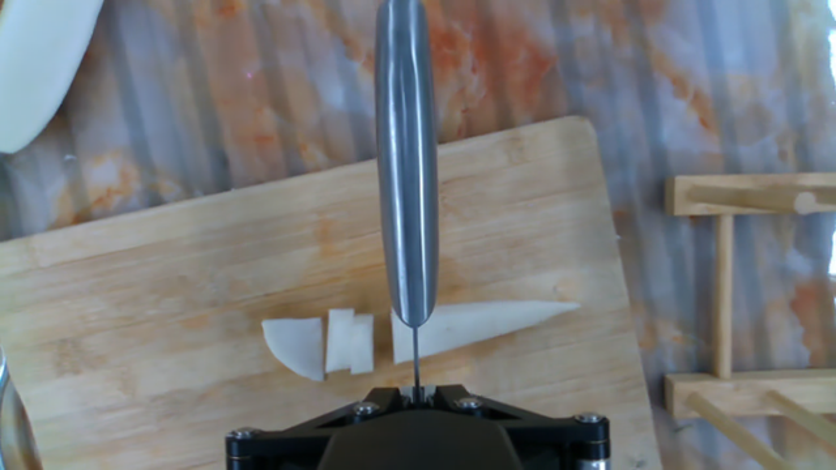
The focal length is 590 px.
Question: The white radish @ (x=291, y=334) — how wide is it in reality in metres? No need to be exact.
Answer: 0.03

